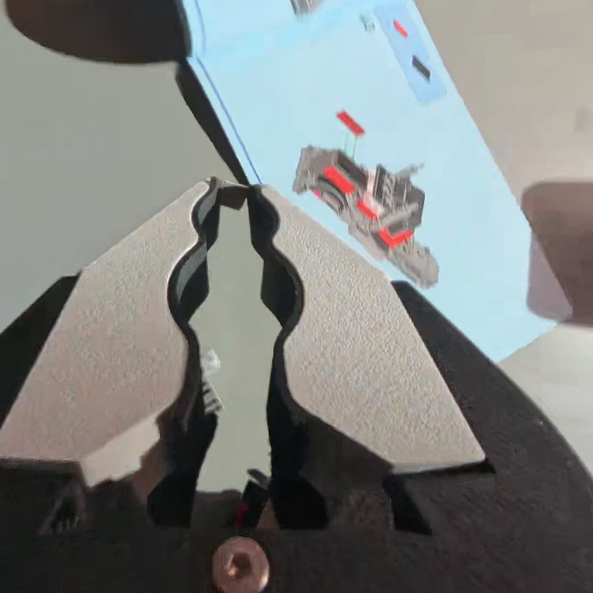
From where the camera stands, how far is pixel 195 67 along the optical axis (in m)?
0.215

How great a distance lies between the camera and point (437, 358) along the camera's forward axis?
86 millimetres

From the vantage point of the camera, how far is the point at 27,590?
5.0cm

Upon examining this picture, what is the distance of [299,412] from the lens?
2.93 inches

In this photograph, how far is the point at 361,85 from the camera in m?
0.242

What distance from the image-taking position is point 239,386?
0.735ft

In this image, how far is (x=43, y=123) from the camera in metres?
0.199

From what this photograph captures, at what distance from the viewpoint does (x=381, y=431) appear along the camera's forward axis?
0.074 meters
